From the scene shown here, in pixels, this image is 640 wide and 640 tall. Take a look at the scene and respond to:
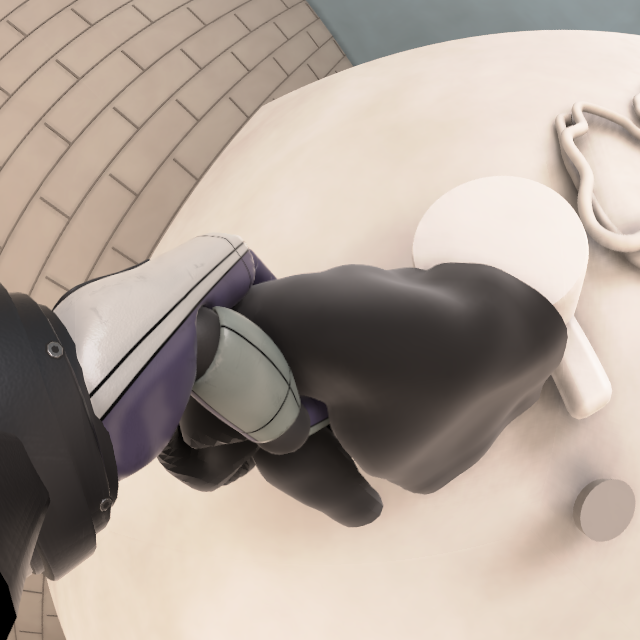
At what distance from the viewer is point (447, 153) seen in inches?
13.00

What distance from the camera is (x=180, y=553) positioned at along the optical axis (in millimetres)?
281

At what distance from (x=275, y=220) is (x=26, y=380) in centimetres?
46.9

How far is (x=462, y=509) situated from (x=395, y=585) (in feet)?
0.256

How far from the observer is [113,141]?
0.779m

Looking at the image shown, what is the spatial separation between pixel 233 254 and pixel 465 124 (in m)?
0.405

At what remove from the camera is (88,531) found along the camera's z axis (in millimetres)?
34

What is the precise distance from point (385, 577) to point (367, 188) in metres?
0.420

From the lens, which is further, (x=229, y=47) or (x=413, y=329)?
(x=229, y=47)

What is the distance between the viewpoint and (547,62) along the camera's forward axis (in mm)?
298

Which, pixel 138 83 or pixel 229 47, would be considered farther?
pixel 229 47

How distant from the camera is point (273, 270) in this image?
1.344ft

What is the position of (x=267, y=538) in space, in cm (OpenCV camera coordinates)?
(-4.9, 20.5, 24.0)

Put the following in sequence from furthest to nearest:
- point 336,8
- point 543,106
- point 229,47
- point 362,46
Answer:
point 362,46, point 336,8, point 229,47, point 543,106

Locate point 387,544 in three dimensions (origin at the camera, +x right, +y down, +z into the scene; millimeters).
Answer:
(51, 168, 188)

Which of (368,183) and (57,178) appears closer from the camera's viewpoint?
(368,183)

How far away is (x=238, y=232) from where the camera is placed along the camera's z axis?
0.522 metres

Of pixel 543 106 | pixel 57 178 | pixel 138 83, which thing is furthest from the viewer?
pixel 138 83

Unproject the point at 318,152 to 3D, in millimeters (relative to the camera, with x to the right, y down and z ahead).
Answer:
(-3, -301, 505)

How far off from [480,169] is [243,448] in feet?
1.159

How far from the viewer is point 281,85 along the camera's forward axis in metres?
1.243

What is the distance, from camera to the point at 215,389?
0.081m

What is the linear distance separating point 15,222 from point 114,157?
400mm
